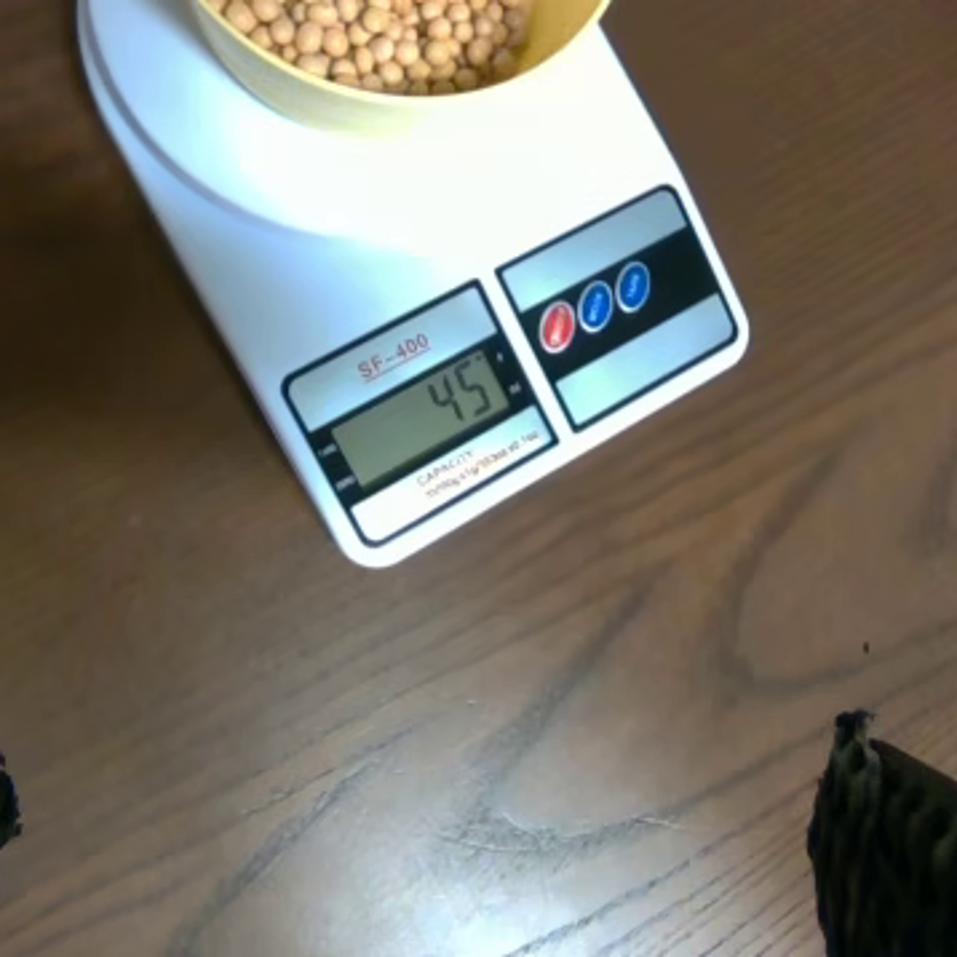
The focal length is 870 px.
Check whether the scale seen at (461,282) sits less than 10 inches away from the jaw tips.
yes
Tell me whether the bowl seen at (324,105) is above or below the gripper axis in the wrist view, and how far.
up by 2.4 inches
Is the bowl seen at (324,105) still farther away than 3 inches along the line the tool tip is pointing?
yes
